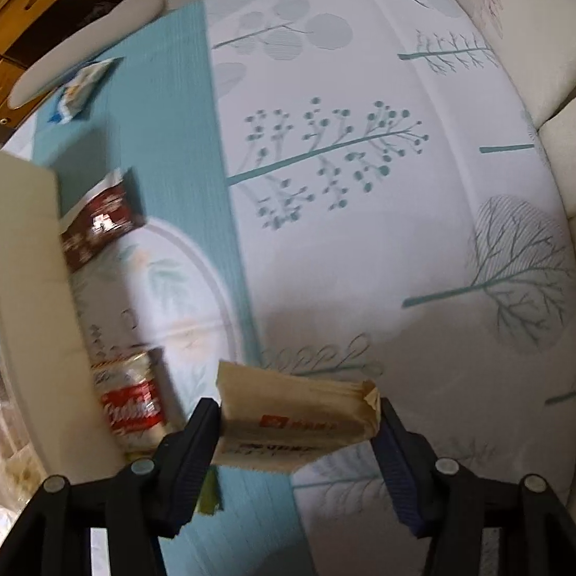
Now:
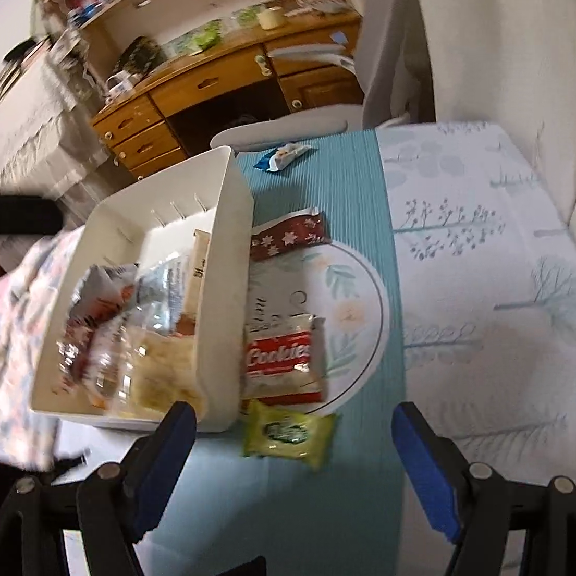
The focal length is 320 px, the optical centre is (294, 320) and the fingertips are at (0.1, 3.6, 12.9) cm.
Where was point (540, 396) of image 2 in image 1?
[466, 425]
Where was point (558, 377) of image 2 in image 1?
[494, 399]
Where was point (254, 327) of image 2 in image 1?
[98, 373]
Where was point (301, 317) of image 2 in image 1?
[135, 358]
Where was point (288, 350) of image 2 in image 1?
[135, 405]
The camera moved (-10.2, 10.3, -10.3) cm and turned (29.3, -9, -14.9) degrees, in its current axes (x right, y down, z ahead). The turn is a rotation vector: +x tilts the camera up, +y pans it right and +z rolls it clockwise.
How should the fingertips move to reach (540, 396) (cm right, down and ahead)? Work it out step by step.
Match in image 1: (466, 425)
Lens distortion: noticeable, but triangulation still works here
Corrected for the turn = (466, 425) rotated by (-29.3, 9, 14.9) degrees = (565, 797)
Disparity in y = 797 - 396 = 401 px
Pixels from centre = 797 - 320 = 477 px
Depth = (focal length * move down - pixels from centre * move ahead) / disparity = (320 * 10.3 - 477 * (-10.3)) / 401 = (3296 - (-4913.1)) / 401 = 8209.1 / 401 = 20.5 cm
Right of the camera ~ 20.9 cm
Down from the camera ~ 6.4 cm
From the fingertips = (right, down, depth) - fingertips = (20.9, 6.4, 20.5) - (0.1, 3.6, 12.9) = (20.8, 2.8, 7.6) cm
Would the fingertips close on that exact spot? no
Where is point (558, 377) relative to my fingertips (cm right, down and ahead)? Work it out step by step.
Match in image 1: (494, 399)
Lens distortion: noticeable, but triangulation still works here
Corrected for the turn = (494, 399) rotated by (-29.3, 9, 14.9) degrees = (612, 756)
Disparity in y = 756 - 377 = 379 px
Pixels from centre = 756 - 320 = 436 px
Depth = (focal length * move down - pixels from centre * move ahead) / disparity = (320 * 10.3 - 436 * (-10.3)) / 379 = (3296 - (-4490.8)) / 379 = 7786.8 / 379 = 20.5 cm
Right of the camera ~ 23.1 cm
Down from the camera ~ 5.0 cm
From the fingertips = (right, down, depth) - fingertips = (23.1, 5.0, 20.5) - (0.1, 3.6, 12.9) = (23.0, 1.4, 7.6) cm
Would the fingertips close on that exact spot? no
